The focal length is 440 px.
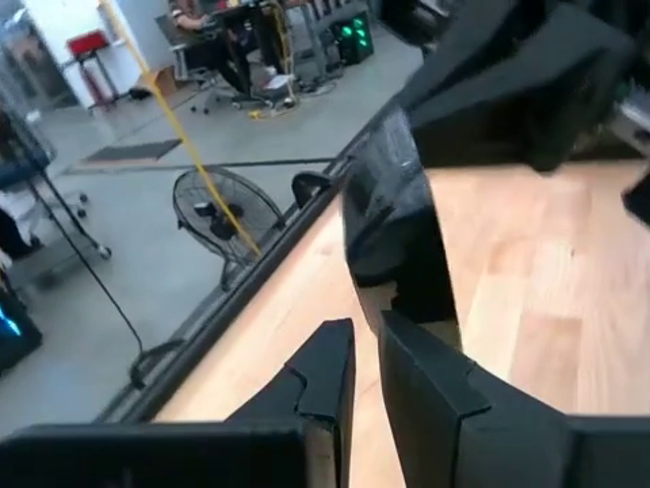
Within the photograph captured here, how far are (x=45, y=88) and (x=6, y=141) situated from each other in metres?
3.628

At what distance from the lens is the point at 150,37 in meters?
5.460

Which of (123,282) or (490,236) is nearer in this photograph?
(490,236)

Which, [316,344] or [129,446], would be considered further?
[316,344]

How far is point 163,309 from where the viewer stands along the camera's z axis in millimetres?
2174

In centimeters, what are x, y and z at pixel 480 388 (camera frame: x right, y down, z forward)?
(2.3, 2.2, 6.6)

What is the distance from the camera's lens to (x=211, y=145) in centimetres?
425.8

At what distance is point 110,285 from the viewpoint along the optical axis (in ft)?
8.352

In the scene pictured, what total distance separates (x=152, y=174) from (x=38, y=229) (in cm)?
105.5

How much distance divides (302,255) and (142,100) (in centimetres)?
695.2

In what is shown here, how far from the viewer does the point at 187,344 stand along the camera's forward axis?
469 mm

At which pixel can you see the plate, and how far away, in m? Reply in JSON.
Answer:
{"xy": [397, 244], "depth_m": 0.111}

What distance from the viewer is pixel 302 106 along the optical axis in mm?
4490

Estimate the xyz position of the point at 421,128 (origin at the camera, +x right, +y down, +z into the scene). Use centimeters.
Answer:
(3.2, -3.8, 14.6)

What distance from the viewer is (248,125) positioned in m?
4.482

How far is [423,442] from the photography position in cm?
7.3

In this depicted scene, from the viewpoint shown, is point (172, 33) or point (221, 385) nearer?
point (221, 385)

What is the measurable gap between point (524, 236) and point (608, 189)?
129mm
